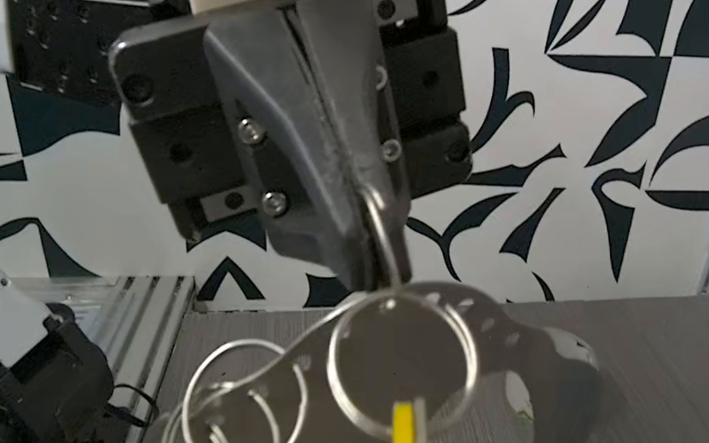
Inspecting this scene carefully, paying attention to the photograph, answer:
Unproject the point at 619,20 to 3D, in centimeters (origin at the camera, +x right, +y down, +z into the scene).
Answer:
(31.5, -22.4, 63.7)

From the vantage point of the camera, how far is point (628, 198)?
2.444 feet

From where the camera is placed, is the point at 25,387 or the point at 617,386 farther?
the point at 617,386

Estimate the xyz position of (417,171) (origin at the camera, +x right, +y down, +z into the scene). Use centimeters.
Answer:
(2.2, -1.6, 18.9)

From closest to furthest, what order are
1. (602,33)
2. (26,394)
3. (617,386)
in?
1. (26,394)
2. (617,386)
3. (602,33)

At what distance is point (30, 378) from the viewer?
399 millimetres

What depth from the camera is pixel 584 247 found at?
775 millimetres

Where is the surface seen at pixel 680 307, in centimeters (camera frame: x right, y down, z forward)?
(42.9, 10.6, 71.7)

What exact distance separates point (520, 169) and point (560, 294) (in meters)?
0.20

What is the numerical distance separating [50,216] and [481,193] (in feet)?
1.72

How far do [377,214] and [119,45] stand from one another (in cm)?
9.2

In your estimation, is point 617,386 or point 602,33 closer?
point 617,386

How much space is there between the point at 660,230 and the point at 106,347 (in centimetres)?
71.0

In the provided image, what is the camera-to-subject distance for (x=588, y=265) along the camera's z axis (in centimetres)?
78.8

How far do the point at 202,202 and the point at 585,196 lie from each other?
658 millimetres

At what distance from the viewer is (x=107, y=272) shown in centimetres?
76.1

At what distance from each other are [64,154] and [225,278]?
9.06 inches

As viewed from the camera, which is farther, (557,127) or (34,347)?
(557,127)

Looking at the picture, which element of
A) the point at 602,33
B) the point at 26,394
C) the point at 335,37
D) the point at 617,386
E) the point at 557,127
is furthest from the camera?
the point at 557,127

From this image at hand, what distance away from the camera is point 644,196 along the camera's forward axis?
744 mm

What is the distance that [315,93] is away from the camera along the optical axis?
13.0cm

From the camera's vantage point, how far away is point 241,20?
150 mm

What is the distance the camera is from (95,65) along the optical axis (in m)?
0.26
